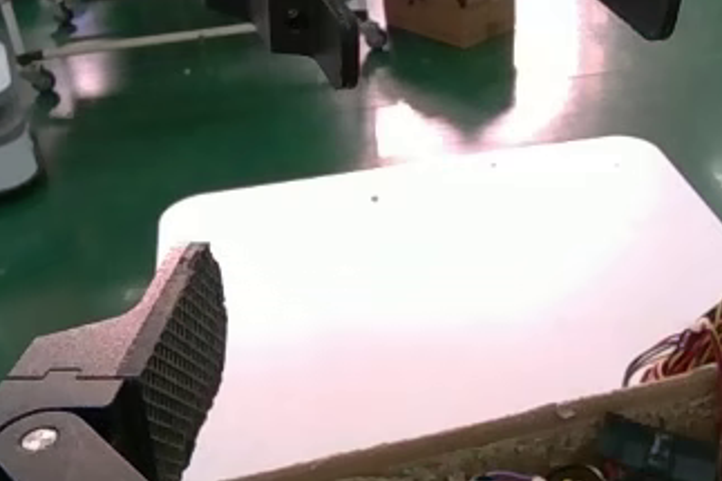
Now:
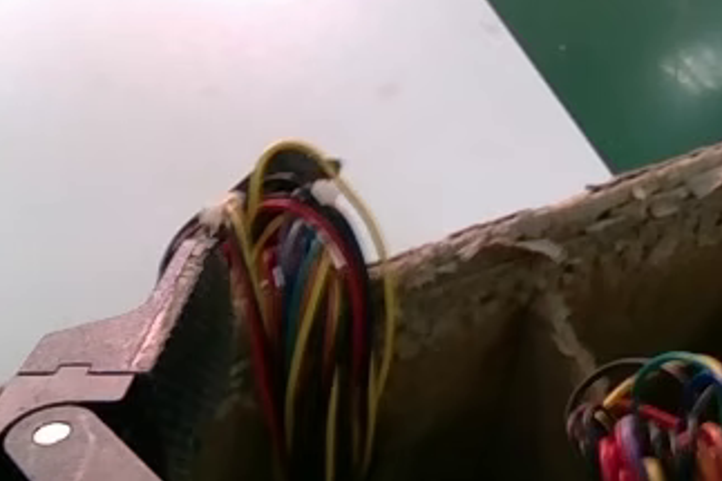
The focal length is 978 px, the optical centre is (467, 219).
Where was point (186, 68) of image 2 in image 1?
[540, 305]
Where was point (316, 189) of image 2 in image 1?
out of view
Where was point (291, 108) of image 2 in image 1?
[618, 334]
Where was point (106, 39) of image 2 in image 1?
[483, 283]
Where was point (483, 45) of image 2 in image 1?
out of view
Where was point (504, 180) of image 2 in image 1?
out of view
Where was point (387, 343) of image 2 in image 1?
out of view
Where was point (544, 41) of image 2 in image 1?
out of view
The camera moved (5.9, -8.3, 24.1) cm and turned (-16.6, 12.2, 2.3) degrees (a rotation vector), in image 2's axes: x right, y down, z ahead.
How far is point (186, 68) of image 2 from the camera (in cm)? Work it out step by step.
Same point in image 1: (540, 305)
Lens distortion: small
Corrected for the turn = (540, 305) rotated by (16.6, -12.2, -2.3) degrees = (326, 18)
Shift in x = 326 − 186 = 140 px
Pixels from centre = 326 − 467 = -141 px
Depth = (focal length × move right − pixels from centre × move ahead) ÷ shift = (978 × 5.9 − (-141) × 24.1) ÷ 140 = (5770.2 − (-3398.1)) ÷ 140 = 9168.3 ÷ 140 = 65.5 cm
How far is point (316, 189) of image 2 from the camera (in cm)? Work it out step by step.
Same point in image 1: out of view, so can't triangulate
Depth ≈ 21.0 cm
